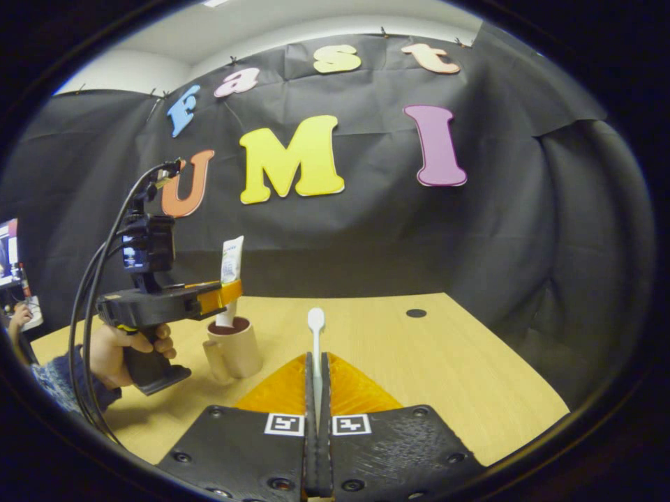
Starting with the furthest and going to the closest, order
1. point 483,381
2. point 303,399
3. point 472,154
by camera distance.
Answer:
point 472,154 → point 483,381 → point 303,399

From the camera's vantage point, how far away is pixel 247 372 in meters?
0.284

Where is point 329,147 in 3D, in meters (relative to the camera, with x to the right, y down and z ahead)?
(-0.015, -0.376, 0.644)

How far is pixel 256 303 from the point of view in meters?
0.635

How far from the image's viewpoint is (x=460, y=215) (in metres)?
0.588

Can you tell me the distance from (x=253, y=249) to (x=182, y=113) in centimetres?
99.1

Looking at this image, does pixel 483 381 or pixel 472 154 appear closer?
pixel 483 381

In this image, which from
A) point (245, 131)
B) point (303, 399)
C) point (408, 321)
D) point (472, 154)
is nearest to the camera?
point (303, 399)

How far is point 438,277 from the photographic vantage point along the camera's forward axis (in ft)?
2.103

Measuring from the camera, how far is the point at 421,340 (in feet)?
1.276

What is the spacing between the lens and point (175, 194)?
2.454ft

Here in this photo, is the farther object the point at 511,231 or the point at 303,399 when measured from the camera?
the point at 511,231

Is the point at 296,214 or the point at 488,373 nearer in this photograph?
the point at 488,373

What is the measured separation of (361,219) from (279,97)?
0.647m

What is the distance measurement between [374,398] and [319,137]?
0.757m

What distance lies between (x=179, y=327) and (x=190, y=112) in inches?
44.03

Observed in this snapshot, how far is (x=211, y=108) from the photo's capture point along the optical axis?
709 millimetres

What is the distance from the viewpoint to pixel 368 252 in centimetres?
66.4

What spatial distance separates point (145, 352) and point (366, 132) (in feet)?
2.576

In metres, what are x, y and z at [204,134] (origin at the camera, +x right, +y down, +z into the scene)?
(-0.555, -0.588, 0.722)

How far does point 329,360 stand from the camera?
124mm

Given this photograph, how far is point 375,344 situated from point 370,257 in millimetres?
330

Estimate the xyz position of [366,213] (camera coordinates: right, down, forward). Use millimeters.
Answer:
(93, -124, 640)
